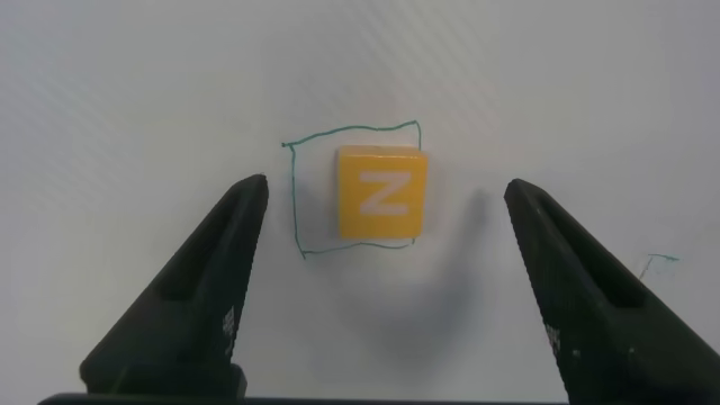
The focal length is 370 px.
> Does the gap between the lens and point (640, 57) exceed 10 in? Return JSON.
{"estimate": false}
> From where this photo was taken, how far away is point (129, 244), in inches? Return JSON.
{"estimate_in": 5.5}
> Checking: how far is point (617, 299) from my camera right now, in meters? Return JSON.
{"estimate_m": 0.082}
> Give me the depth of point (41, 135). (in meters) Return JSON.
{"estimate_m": 0.123}
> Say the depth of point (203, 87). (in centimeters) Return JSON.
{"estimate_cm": 12.2}
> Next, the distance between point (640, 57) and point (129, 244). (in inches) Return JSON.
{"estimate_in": 8.0}
